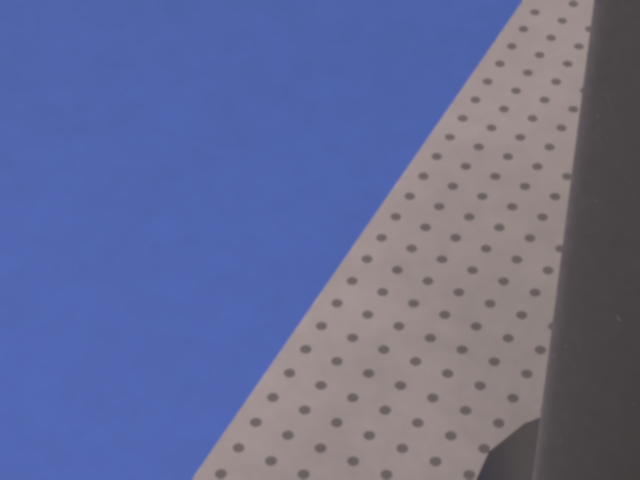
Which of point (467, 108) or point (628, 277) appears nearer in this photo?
point (628, 277)

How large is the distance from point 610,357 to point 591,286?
0.028m

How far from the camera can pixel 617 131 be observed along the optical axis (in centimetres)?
58.9

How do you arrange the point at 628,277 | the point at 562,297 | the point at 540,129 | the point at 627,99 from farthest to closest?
the point at 540,129, the point at 562,297, the point at 628,277, the point at 627,99

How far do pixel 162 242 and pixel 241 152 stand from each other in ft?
0.606

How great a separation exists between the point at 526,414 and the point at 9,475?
1.223 m

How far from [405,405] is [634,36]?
0.493 m

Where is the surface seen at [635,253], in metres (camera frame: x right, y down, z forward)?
(0.099, 0.004, 0.613)

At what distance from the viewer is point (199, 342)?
7.498ft

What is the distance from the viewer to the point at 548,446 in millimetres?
713

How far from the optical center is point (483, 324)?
107.0 cm

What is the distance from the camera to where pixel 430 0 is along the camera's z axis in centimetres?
272.5

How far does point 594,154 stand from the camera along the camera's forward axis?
605mm

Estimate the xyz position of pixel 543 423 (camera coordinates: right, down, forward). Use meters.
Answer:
(0.082, 0.067, 0.720)

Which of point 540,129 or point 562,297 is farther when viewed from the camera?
point 540,129

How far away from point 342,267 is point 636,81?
54.1 centimetres

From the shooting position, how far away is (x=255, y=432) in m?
1.018

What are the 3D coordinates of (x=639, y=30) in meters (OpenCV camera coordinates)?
(0.091, -0.059, 0.558)

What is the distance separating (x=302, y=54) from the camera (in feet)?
8.678

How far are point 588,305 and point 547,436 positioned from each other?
3.34 inches

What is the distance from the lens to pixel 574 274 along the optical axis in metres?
0.646

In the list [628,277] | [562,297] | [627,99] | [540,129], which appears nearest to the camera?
[627,99]
